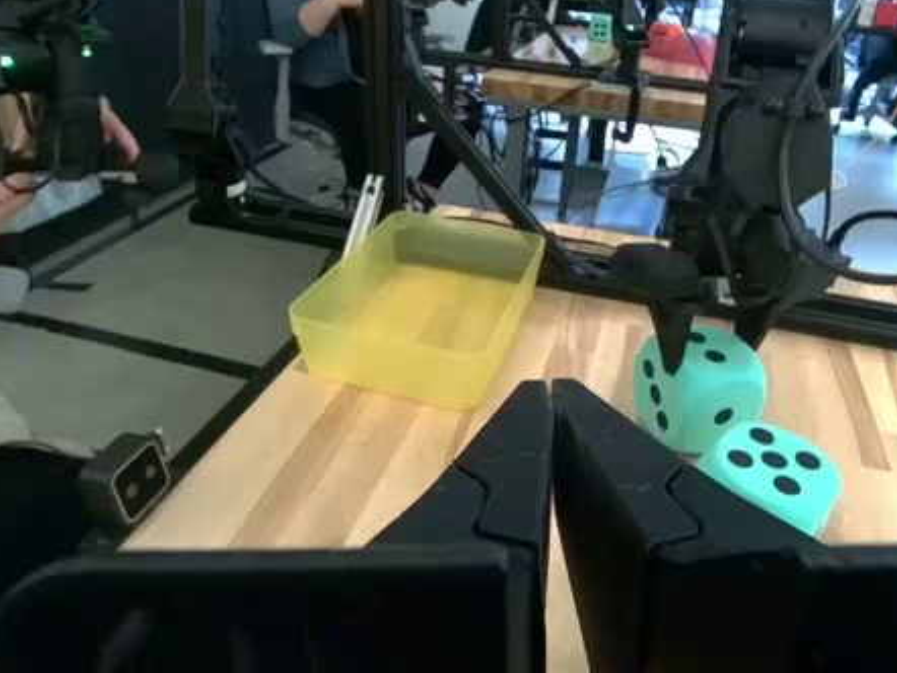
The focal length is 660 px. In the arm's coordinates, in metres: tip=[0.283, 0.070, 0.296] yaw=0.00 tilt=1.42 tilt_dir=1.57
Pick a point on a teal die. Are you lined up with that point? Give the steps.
Teal die: pixel (762, 461)
Where the gripper would land if lowered vertically: below the picture
Gap right in the picture ≈ 0.168 m
Gap up in the picture ≈ 0.246 m
Picture right, in the arm's axes = (cos(yaw), sin(yaw)) = (cos(0.00), sin(0.00)) = (1.000, 0.000)
Picture up, in the arm's axes = (-sin(yaw), cos(yaw)) = (0.000, 1.000)
Move = gap right × picture right + gap up × picture up = 0.168 × (1.000, 0.000) + 0.246 × (0.000, 1.000) = (0.168, 0.246) m
New position = tip + move = (0.283, 0.070) + (0.168, 0.246) = (0.451, 0.316) m
Length of the move = √(0.168² + 0.246²) = 0.298 m
Lined up (within 0.02 m)? 0.298 ≥ 0.02, so no
